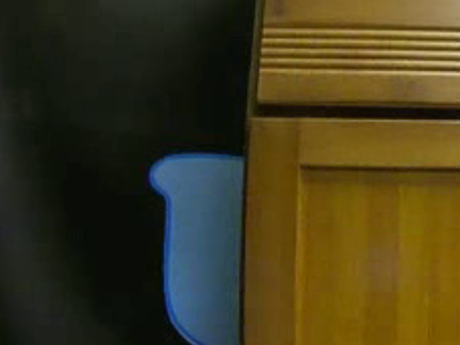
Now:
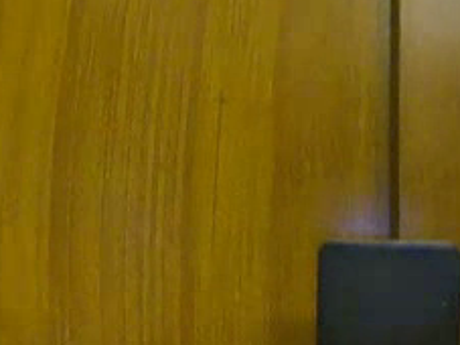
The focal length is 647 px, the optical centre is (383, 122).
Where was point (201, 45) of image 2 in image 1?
out of view
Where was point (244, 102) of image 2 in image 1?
out of view
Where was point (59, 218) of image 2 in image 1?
out of view
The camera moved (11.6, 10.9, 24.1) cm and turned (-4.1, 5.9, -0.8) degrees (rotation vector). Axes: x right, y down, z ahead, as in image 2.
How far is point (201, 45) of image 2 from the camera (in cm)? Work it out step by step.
Same point in image 1: out of view, so can't triangulate
Estimated depth: about 16.5 cm
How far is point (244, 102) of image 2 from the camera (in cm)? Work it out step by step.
Same point in image 1: out of view, so can't triangulate
Estimated depth: about 16.5 cm
